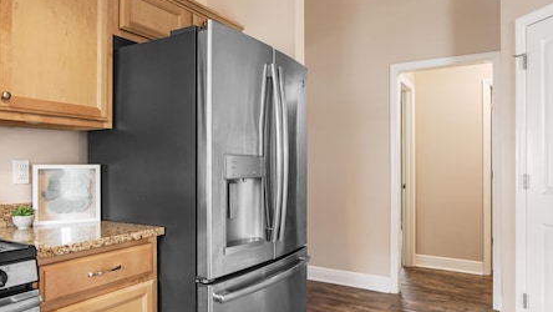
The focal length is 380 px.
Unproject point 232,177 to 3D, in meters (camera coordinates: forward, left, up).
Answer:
(1.71, 0.19, -0.10)

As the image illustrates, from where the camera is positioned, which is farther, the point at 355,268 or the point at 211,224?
the point at 355,268

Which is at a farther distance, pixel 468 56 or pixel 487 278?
pixel 487 278

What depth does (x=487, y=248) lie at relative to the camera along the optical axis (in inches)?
162

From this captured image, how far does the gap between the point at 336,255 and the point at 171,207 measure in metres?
2.67

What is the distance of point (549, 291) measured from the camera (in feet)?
7.32

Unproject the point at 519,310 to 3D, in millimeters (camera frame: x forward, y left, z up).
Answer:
(2400, -1615, -1019)

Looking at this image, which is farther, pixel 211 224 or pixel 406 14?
pixel 406 14

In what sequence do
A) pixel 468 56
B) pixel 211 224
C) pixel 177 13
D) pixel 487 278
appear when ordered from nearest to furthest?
pixel 211 224 → pixel 177 13 → pixel 468 56 → pixel 487 278

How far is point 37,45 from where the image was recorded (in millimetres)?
1697

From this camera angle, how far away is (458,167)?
443cm

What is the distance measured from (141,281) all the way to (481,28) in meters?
3.39

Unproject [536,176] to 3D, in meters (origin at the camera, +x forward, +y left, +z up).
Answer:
(2.36, -1.66, -0.13)

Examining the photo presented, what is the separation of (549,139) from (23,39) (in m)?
2.81

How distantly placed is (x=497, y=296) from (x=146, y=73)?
3.24 meters

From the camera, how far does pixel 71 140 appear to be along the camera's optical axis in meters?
2.13

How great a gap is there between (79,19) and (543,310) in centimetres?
306

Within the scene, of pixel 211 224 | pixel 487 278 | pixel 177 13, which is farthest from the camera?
pixel 487 278

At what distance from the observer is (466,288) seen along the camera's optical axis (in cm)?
371

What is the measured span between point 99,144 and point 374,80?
272cm

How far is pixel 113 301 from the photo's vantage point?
1564 mm

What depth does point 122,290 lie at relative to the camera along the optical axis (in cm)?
160

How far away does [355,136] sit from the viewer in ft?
12.9
